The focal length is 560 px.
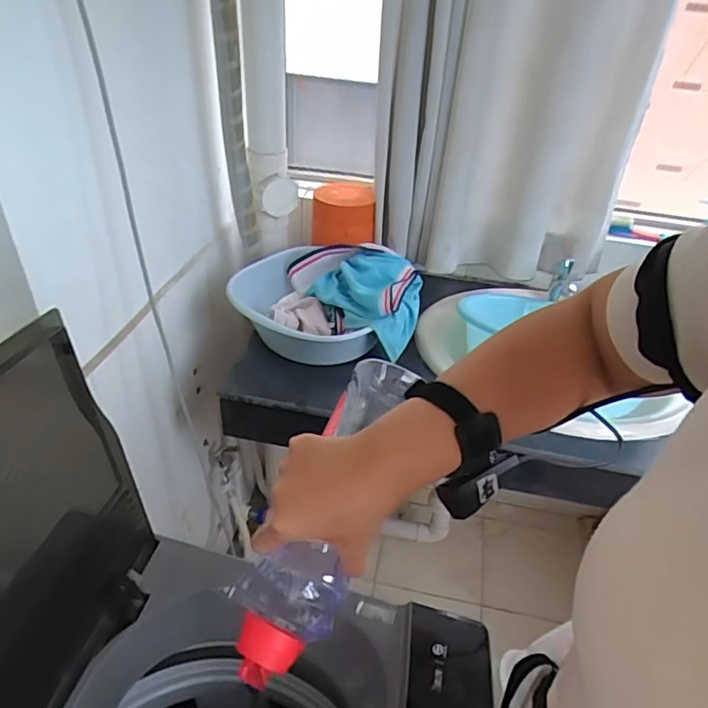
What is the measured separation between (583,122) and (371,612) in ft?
2.949

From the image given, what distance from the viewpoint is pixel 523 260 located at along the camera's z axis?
1262mm

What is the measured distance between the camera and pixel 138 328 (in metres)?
0.888

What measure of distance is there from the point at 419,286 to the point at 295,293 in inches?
10.41

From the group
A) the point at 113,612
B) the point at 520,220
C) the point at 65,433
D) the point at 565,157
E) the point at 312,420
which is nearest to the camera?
the point at 113,612

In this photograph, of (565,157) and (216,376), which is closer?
(565,157)

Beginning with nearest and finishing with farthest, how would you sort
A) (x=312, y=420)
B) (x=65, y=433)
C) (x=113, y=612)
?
(x=113, y=612) → (x=65, y=433) → (x=312, y=420)

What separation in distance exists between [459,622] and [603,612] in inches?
14.33

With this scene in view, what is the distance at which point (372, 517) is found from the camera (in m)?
0.420

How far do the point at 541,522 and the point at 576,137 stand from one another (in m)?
1.023

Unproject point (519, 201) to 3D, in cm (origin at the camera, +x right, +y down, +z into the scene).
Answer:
(33.3, -30.7, 112.6)

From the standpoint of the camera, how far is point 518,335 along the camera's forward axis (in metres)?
0.454

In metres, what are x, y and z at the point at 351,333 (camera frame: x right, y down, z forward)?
(-0.004, -0.033, 0.909)

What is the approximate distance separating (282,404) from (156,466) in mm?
341

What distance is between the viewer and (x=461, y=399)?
0.436m

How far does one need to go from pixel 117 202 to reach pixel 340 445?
0.585m

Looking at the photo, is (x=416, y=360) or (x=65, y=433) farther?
(x=416, y=360)

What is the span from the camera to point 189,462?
1143 millimetres

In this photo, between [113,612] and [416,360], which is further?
[416,360]

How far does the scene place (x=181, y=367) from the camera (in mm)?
1127

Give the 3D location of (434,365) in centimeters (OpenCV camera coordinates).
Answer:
(15.1, 2.2, 104.6)

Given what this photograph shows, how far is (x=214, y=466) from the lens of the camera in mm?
1258

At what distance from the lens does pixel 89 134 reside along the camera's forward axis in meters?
0.744
